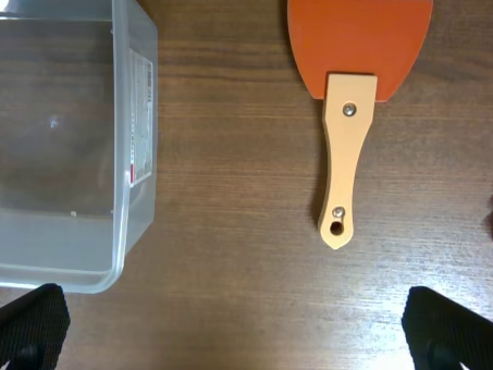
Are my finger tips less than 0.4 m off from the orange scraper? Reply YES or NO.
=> YES
